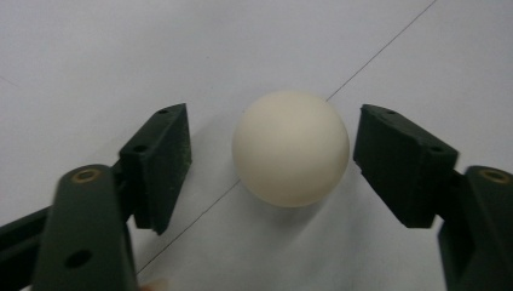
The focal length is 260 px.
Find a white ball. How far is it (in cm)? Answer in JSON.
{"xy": [290, 141], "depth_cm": 7.5}
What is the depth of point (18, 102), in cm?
10.7
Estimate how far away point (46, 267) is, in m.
0.040
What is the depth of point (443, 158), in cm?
6.2
